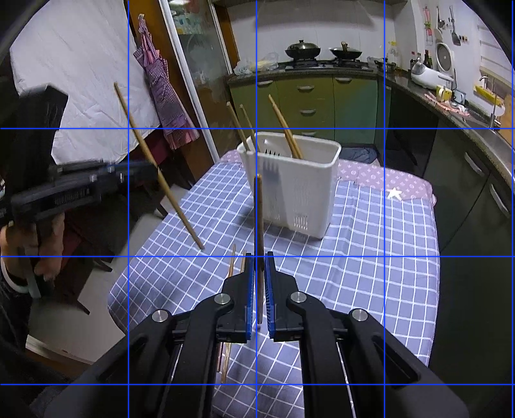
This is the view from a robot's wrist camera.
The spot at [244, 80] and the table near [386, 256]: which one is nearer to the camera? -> table near [386, 256]
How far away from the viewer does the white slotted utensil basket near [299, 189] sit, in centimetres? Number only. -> 27.0
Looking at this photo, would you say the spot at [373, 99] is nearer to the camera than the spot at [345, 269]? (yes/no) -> No
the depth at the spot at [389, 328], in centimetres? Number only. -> 19.9
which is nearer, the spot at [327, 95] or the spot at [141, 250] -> spot at [141, 250]
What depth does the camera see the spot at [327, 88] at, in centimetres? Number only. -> 130.8
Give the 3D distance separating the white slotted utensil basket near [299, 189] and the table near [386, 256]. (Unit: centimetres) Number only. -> 19.4
